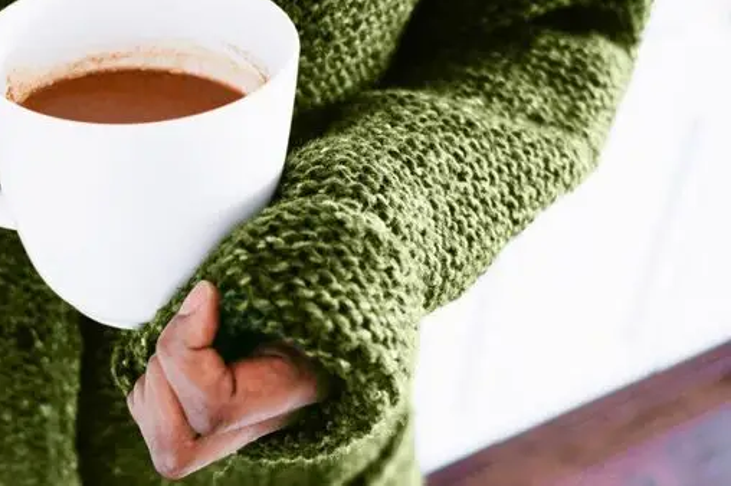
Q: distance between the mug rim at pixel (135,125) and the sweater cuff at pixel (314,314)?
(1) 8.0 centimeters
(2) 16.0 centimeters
(1)
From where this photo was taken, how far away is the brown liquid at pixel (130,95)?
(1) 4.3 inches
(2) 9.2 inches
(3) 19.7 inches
(3)
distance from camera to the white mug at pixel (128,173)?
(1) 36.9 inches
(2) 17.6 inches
(2)
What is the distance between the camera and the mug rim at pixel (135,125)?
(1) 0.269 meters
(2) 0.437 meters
(2)
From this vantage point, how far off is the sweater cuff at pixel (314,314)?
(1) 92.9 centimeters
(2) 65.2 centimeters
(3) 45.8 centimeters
(3)
